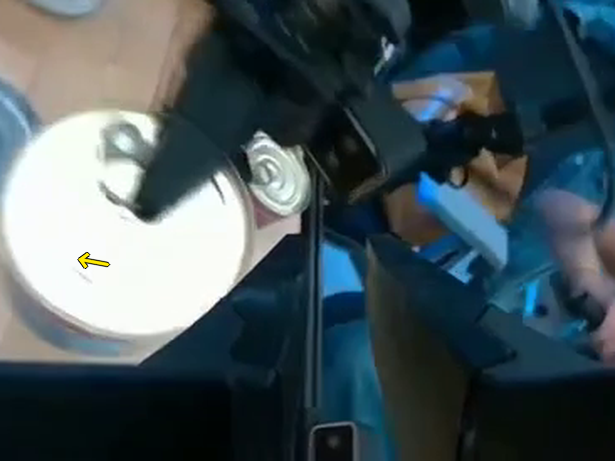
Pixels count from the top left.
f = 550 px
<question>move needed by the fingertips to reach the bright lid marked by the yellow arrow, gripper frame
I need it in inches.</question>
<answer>It needs 3.1 inches left, 1.4 inches down and 2.3 inches forward.</answer>
